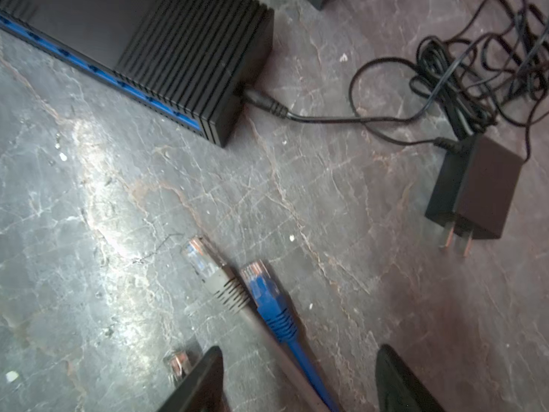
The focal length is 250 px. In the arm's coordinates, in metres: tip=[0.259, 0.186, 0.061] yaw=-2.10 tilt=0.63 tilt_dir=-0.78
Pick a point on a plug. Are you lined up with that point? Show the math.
Plug: pixel (469, 204)
Where the gripper would land, going straight down: (278, 332)
Gap right in the image ~ 0.106 m
Gap up in the image ~ 0.063 m
Image right, in the arm's axes = (cos(yaw), sin(yaw)) = (cos(-2.10), sin(-2.10)) = (-0.505, -0.863)
Image up, in the arm's axes = (-sin(yaw), cos(yaw)) = (0.863, -0.505)
Move = gap right * image right + gap up * image up = 0.106 * (-0.505, -0.863) + 0.063 * (0.863, -0.505) = (0.001, -0.123) m
New position = tip + move = (0.259, 0.186) + (0.001, -0.123) = (0.260, 0.063) m
Length of the move = sqrt(0.001**2 + (-0.123)**2) = 0.123 m
Lined up (within 0.02 m)? 0.123 >= 0.02, so no
